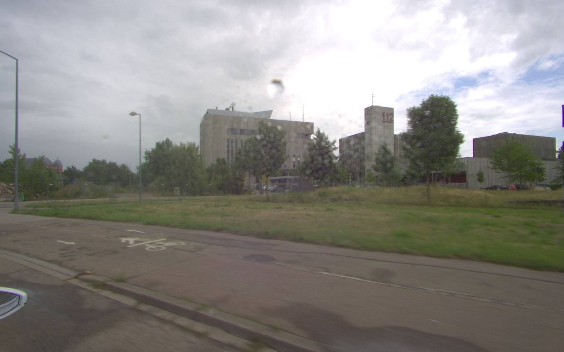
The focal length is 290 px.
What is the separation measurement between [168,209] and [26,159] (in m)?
29.4

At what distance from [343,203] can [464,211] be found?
25.6ft

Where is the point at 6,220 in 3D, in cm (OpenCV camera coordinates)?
(-1129, 155, 1183)

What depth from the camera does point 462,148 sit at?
1873 centimetres

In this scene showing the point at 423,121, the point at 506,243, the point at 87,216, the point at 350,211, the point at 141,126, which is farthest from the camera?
the point at 141,126

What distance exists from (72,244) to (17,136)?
13814 millimetres

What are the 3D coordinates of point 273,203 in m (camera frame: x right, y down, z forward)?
(-0.72, 1.73, 23.58)

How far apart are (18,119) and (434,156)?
2569 cm

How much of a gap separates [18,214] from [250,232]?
1406 centimetres

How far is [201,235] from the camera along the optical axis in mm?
7956

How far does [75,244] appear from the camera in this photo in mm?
7010

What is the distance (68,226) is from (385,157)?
4131 centimetres

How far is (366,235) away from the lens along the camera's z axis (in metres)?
7.81

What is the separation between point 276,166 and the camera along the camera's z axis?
25268mm

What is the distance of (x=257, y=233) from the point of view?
7.83 m

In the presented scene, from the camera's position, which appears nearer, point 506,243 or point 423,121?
point 506,243

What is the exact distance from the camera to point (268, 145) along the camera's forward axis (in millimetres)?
25006

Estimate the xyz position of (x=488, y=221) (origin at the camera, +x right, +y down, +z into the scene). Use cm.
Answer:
(775, 146, 1087)

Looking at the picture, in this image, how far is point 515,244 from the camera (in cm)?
691

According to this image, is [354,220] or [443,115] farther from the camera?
[443,115]

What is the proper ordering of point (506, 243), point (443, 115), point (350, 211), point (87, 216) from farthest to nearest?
point (443, 115) → point (350, 211) → point (87, 216) → point (506, 243)

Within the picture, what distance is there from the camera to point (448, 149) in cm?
1796

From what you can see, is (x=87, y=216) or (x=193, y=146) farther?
(x=193, y=146)
